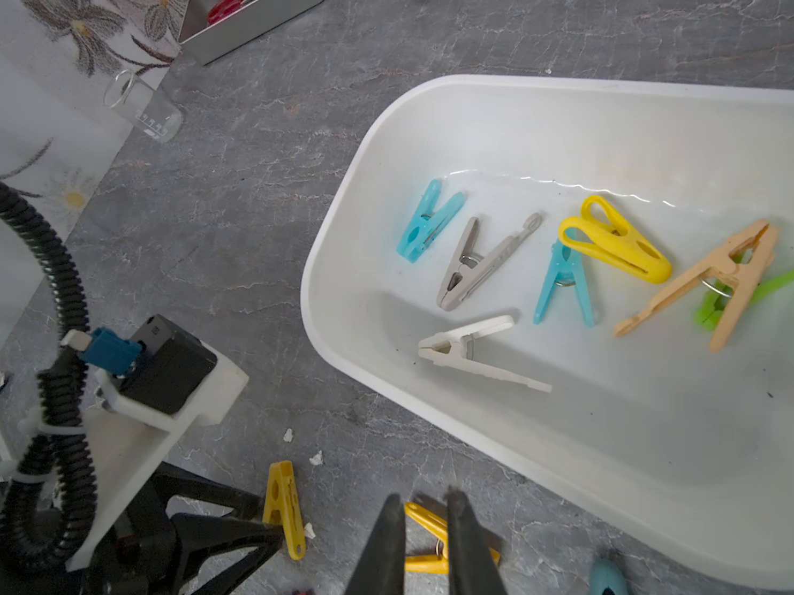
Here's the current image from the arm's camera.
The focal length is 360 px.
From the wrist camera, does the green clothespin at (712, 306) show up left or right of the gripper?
Right
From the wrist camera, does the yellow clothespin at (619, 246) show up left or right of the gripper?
Right
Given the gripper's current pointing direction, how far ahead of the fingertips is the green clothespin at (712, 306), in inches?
3.7 inches
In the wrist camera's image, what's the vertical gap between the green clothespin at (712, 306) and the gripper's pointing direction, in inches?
0.5 inches up
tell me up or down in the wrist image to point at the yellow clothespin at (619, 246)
Up
